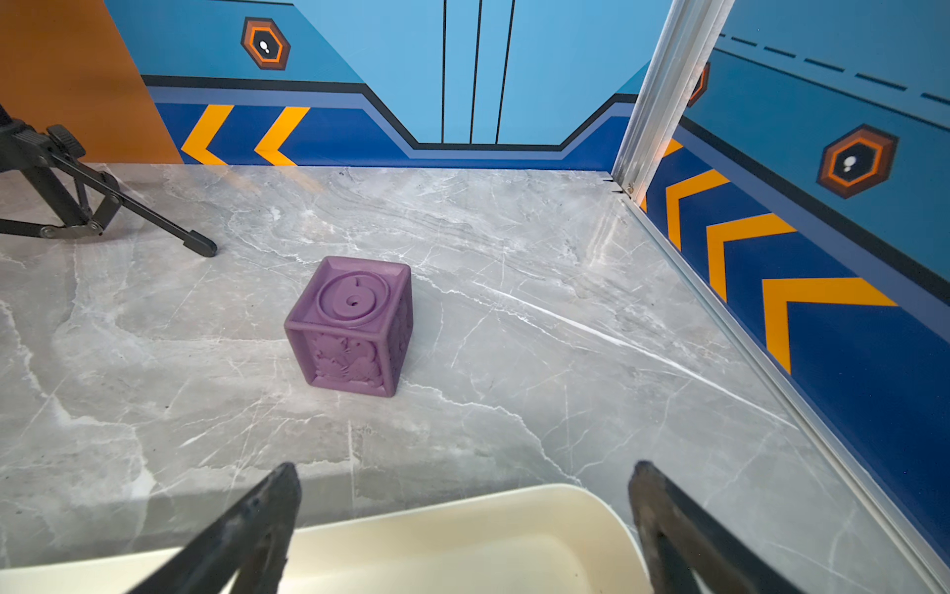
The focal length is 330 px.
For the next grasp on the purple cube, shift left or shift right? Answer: Left.
